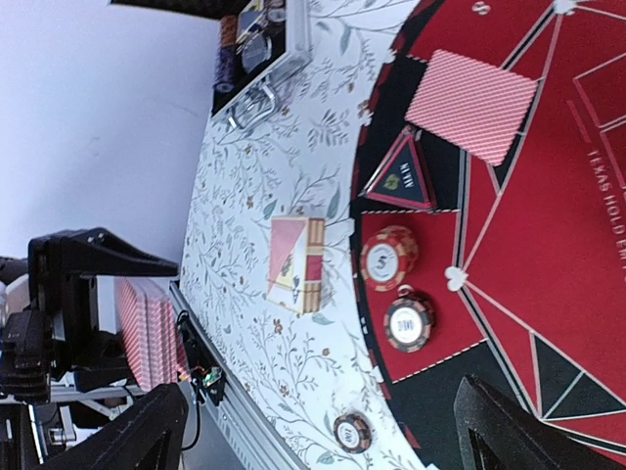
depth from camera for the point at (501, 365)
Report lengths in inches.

approximately 7.0 in

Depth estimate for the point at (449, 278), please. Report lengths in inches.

approximately 8.3 in

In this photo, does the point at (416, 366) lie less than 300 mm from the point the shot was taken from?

yes

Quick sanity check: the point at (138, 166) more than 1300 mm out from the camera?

no

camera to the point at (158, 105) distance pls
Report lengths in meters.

approximately 0.568 m

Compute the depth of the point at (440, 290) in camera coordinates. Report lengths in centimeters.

approximately 21.7 cm

